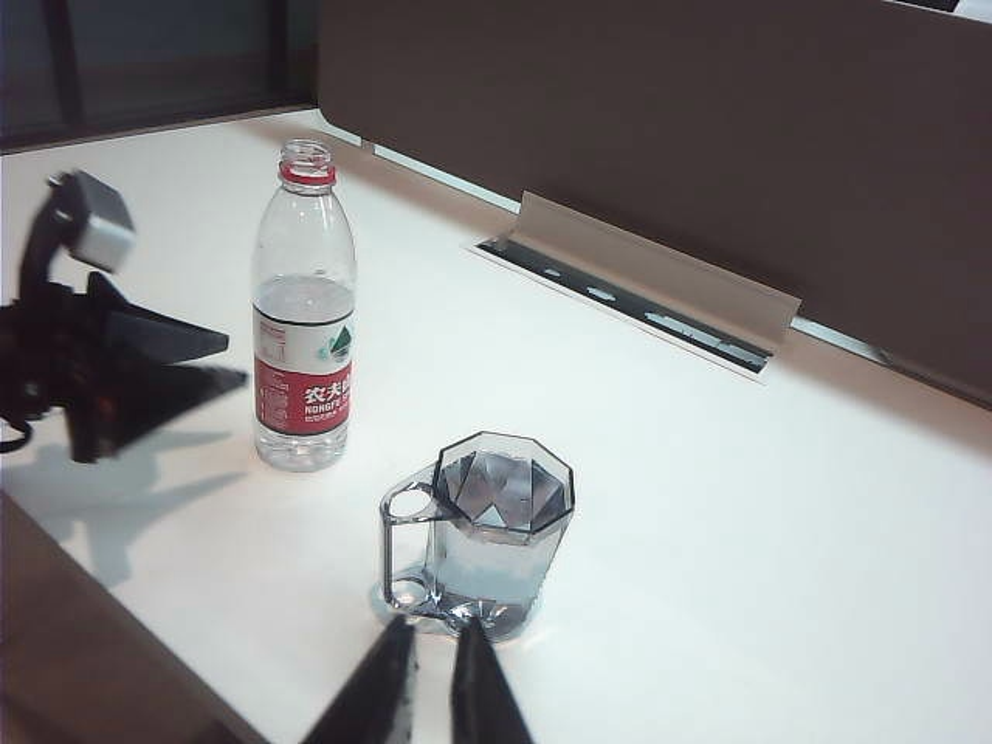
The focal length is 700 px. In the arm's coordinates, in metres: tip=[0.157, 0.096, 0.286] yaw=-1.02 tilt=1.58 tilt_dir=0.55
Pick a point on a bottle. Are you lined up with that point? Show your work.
Bottle: pixel (304, 251)
Spot straight below the gripper: below the image
Offset right in the image: about -0.098 m
Offset up in the image: about 0.326 m
Image right, in the arm's axes = (cos(yaw), sin(yaw)) = (cos(-1.02), sin(-1.02)) = (0.523, -0.852)
Image up, in the arm's axes = (-sin(yaw), cos(yaw)) = (0.852, 0.523)
Move = offset right * image right + offset up * image up = -0.098 * (0.523, -0.852) + 0.326 * (0.852, 0.523) = (0.226, 0.254) m
New position = tip + move = (0.157, 0.096) + (0.226, 0.254) = (0.383, 0.350) m
Distance to move = sqrt(0.226^2 + 0.254^2) = 0.340 m
Lined up (within 0.02 m)? 0.340 >= 0.02, so no
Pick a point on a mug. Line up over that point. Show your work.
Mug: pixel (501, 507)
Spot straight below the gripper: below the image
Offset right in the image: about 0.042 m
Offset up in the image: about 0.256 m
Image right, in the arm's axes = (cos(yaw), sin(yaw)) = (cos(-1.02), sin(-1.02)) = (0.523, -0.852)
Image up, in the arm's axes = (-sin(yaw), cos(yaw)) = (0.852, 0.523)
Move = offset right * image right + offset up * image up = 0.042 * (0.523, -0.852) + 0.256 * (0.852, 0.523) = (0.240, 0.098) m
New position = tip + move = (0.157, 0.096) + (0.240, 0.098) = (0.397, 0.194) m
Distance to move = sqrt(0.240^2 + 0.098^2) = 0.259 m
Lined up already (within 0.02 m)? 0.259 >= 0.02, so no
